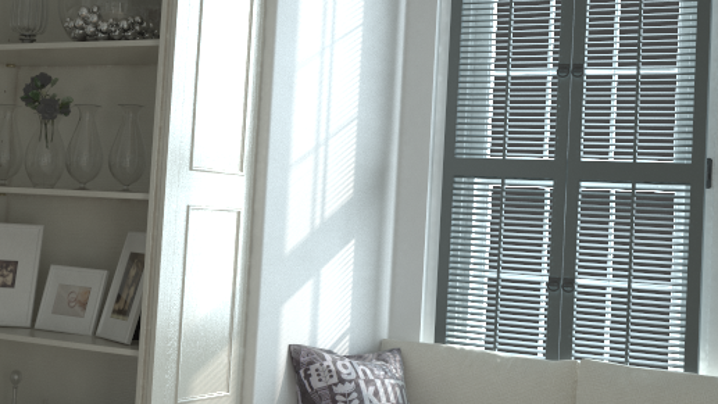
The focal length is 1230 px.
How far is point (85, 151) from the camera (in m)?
3.529
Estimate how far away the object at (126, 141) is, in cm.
350.5
